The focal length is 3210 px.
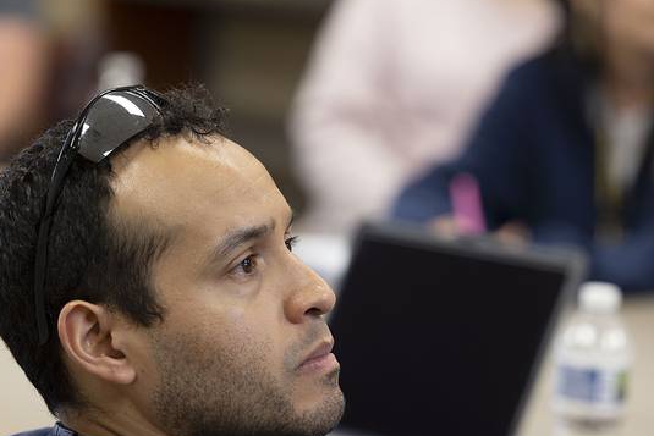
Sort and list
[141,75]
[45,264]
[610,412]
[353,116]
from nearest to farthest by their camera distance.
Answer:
[45,264], [610,412], [353,116], [141,75]

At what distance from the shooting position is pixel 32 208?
192 centimetres

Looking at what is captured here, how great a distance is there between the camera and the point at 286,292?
6.51 ft

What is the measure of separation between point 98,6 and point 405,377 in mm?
7179

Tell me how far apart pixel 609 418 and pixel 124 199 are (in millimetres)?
1391

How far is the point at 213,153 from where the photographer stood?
1.97 metres

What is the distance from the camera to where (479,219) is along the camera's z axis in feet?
17.1

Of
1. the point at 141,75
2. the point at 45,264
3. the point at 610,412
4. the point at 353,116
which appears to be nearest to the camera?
the point at 45,264

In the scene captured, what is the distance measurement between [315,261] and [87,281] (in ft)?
7.77

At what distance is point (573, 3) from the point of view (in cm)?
533

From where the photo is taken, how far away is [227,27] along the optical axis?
36.4 ft

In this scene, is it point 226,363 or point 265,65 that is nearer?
point 226,363

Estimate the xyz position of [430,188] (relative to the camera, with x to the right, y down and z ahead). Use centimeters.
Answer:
(17, -5, 523)

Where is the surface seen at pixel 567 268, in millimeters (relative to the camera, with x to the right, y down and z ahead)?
(239, 50, 3193)

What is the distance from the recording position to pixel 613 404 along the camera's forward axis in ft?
10.5

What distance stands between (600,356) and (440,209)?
181cm

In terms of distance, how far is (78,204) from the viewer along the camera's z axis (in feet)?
6.23

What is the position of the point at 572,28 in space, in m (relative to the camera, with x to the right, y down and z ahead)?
(0.40, -0.31, 5.29)

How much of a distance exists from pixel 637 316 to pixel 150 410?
109 inches

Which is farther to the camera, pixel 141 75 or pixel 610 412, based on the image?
pixel 141 75

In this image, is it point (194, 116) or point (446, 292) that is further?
point (446, 292)

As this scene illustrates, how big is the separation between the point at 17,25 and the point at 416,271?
4140 mm

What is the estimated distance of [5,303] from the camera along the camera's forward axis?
197 centimetres
